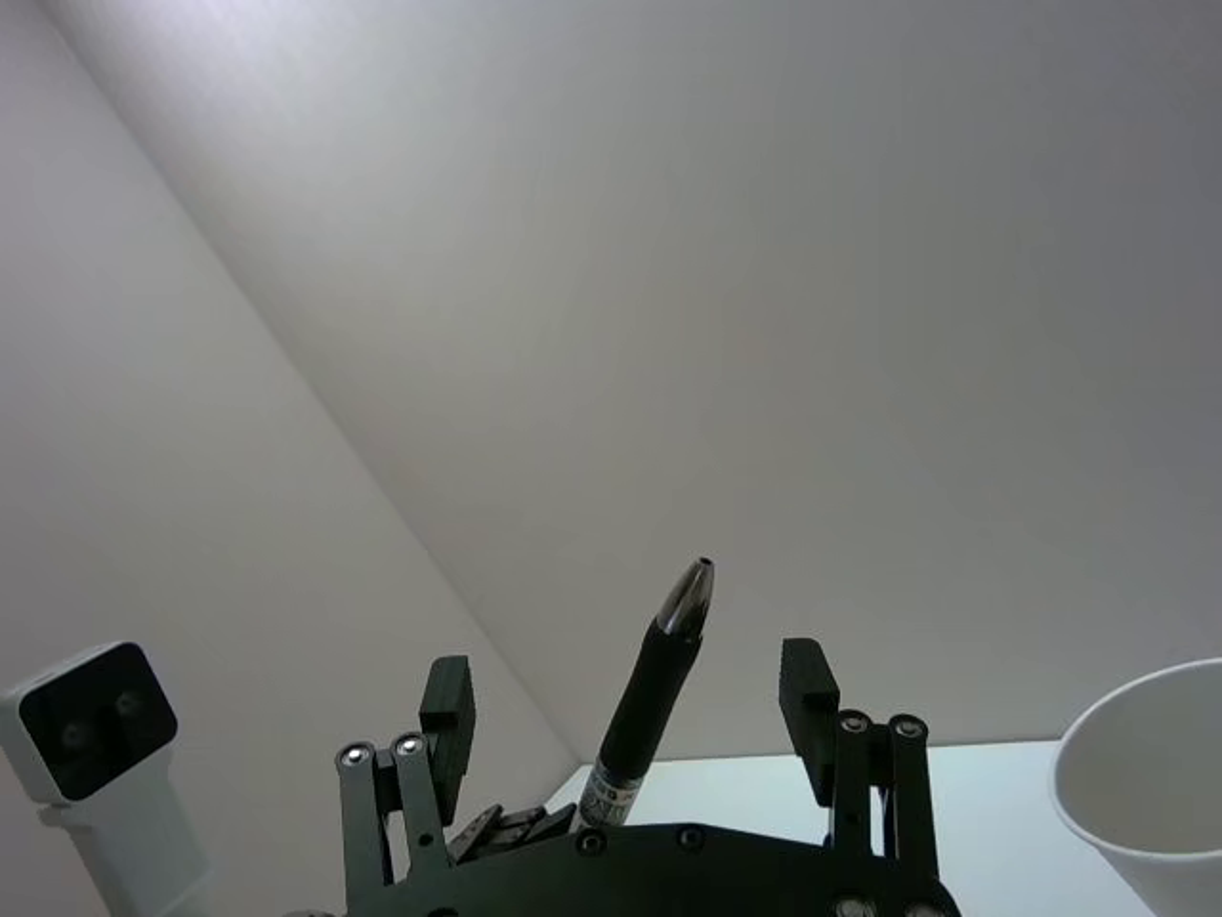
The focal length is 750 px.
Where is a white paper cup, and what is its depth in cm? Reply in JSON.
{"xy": [1138, 759], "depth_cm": 26.3}
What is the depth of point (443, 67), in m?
0.500
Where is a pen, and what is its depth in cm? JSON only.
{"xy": [673, 639], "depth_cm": 14.8}
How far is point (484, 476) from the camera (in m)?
0.718
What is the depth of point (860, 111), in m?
0.342
